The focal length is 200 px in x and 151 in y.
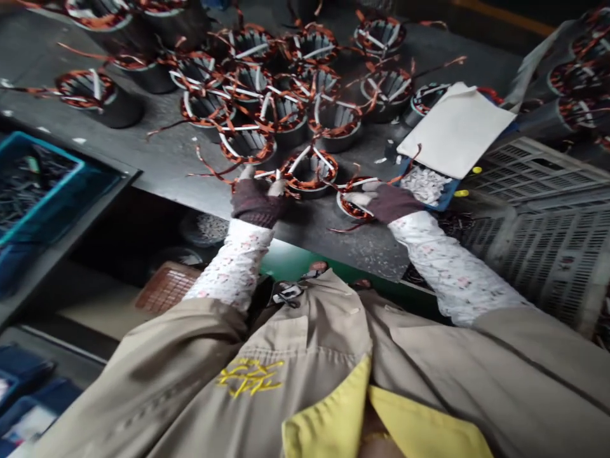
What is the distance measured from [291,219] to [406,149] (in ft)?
1.163

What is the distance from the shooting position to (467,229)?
3.398ft

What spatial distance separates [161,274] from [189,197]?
504 mm

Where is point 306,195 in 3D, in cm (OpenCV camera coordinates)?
(0.5, -11.8, 53.6)

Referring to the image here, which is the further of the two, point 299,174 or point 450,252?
point 299,174

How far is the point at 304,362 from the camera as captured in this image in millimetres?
184

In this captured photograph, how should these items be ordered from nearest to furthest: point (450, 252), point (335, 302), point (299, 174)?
point (450, 252)
point (335, 302)
point (299, 174)

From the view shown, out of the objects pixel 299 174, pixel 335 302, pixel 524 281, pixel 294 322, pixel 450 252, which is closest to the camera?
pixel 294 322

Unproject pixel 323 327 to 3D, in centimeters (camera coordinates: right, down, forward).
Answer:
(2.4, 16.4, 24.9)

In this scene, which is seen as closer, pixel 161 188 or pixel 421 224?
pixel 421 224

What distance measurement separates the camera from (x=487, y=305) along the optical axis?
24.4cm

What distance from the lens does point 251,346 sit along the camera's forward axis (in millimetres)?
211

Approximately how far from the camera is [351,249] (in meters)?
0.520

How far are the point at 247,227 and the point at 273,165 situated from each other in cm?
31.4

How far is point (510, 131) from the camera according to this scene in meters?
0.563

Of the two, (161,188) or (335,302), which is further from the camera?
(161,188)

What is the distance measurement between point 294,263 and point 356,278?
0.432 meters

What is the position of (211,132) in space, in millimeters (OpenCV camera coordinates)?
(-250, -344, 549)

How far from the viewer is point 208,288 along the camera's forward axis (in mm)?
287

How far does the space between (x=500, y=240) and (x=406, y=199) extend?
87.3 cm

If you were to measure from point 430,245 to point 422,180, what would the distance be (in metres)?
0.316

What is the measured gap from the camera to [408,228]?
30.5cm

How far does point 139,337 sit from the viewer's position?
0.689 ft
